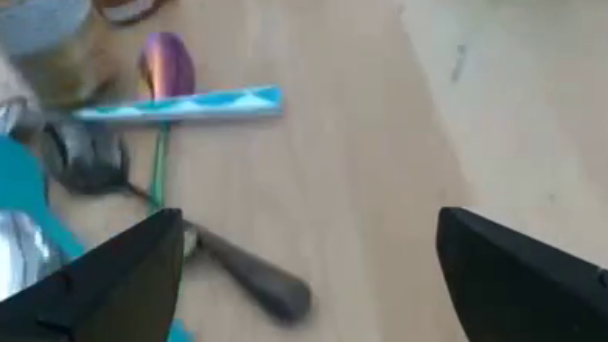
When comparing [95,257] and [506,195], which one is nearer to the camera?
[95,257]

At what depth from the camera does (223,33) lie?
315mm

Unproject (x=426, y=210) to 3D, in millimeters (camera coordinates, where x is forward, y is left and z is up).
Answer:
(215, -50, -16)

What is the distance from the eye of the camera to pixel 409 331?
18.6cm

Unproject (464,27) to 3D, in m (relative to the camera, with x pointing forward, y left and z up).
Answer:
(0.281, -0.088, 0.080)

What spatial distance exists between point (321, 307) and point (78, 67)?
0.181m

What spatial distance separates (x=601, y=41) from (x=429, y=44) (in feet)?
0.267

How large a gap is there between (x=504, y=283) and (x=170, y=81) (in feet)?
0.739

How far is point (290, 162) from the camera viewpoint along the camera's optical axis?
0.793 feet

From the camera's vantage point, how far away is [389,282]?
0.650 ft

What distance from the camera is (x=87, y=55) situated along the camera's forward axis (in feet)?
0.860

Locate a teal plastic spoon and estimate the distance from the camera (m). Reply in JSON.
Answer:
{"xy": [6, 176], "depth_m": 0.249}

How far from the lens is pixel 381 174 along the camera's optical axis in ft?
0.752

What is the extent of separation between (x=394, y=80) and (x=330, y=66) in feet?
0.122

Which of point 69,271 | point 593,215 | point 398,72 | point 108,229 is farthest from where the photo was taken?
point 398,72

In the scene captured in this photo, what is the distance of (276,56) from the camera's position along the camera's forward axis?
11.51 inches

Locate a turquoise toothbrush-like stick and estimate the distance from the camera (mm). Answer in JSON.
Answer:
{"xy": [176, 104], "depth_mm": 264}

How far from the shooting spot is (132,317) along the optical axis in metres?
0.076

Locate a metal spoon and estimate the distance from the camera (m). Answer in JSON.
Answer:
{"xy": [268, 285], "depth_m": 0.199}

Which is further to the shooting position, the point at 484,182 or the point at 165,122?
the point at 165,122
